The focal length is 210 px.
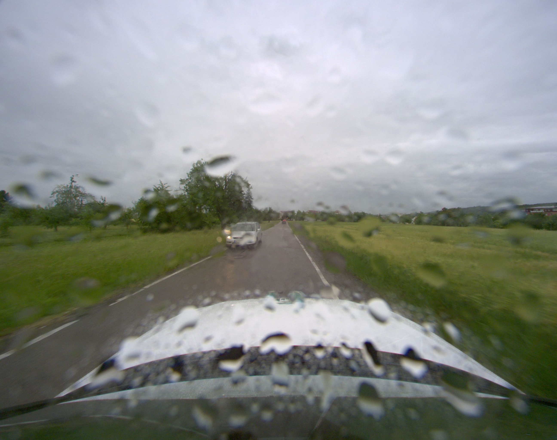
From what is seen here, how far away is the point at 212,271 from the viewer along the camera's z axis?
6.51 m

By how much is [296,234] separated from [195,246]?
51.0ft

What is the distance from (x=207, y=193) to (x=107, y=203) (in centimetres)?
1398

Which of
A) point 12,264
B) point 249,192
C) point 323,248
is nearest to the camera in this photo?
point 12,264

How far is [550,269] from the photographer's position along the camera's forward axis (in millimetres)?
5286

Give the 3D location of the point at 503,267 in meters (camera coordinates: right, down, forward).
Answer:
(5.59, 1.22, 5.27)

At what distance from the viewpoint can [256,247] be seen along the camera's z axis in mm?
11963

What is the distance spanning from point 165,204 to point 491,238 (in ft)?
127

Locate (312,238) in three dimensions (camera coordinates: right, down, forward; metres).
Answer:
(2.12, 1.41, 14.90)

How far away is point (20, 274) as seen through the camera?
5057mm

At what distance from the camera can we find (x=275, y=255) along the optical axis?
9182mm

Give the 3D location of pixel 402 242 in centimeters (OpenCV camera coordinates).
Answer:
(661, 128, 1151)

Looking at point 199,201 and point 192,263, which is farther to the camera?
point 199,201

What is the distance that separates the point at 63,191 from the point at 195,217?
15.8 metres

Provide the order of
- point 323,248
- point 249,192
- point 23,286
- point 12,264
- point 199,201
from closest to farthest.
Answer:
point 23,286 < point 12,264 < point 323,248 < point 199,201 < point 249,192

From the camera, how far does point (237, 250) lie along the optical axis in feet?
38.3

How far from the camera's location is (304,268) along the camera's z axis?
6.64m

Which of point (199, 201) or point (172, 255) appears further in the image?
point (199, 201)

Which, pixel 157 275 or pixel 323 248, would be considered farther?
pixel 323 248

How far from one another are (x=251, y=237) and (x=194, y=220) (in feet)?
83.5

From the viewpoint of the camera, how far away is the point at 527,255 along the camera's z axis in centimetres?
761

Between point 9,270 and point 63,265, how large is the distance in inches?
39.9

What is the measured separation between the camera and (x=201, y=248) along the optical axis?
31.5ft
